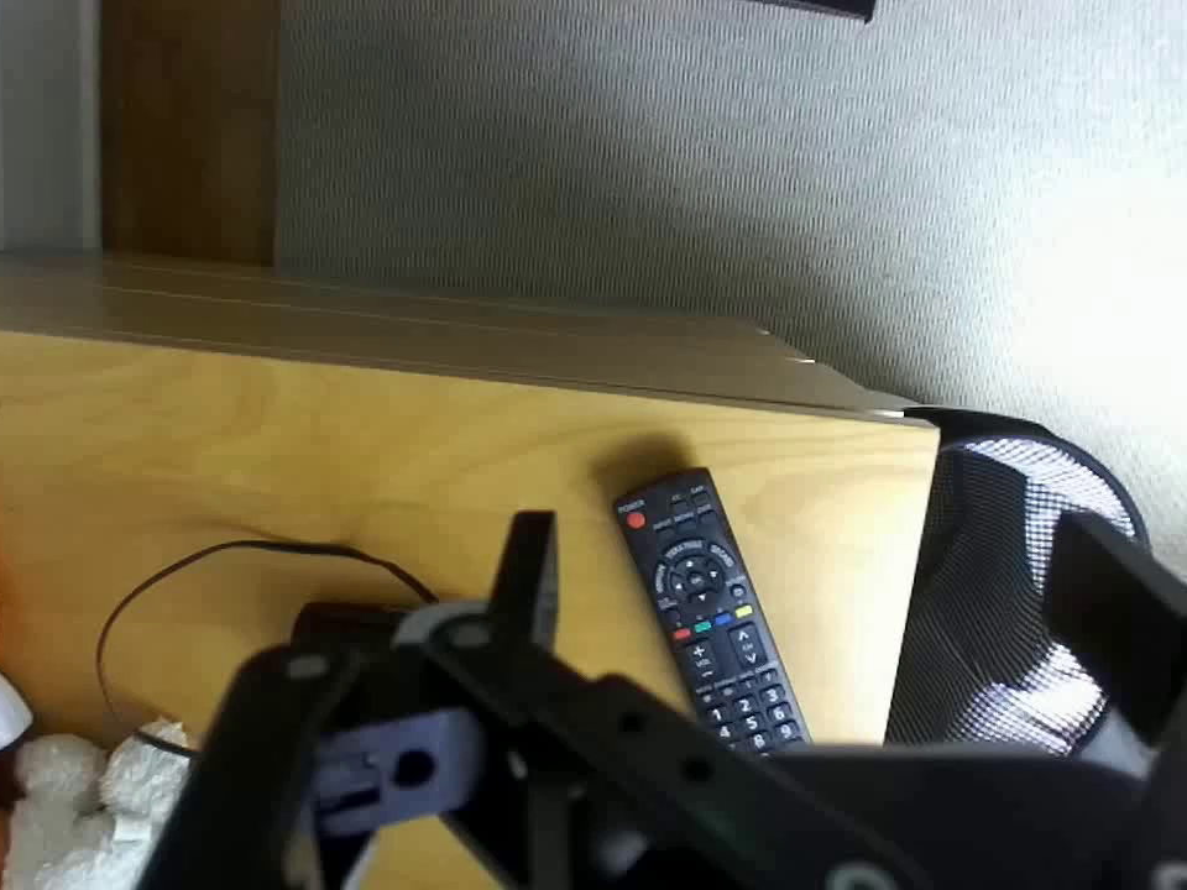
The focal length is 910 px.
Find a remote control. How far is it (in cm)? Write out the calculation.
Position in the image: (705, 605)
Endpoints: (664, 636), (756, 600)
Apparent span = √((756 - 664)² + (636 - 600)²) = 99 px
Actual span ≈ 4.9 cm
Distance = focal length × actual span / apparent span = 910 × 4.9 / 99 = 45.0 cm
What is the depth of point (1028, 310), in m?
1.17
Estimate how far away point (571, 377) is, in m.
0.48
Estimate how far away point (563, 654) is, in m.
0.47
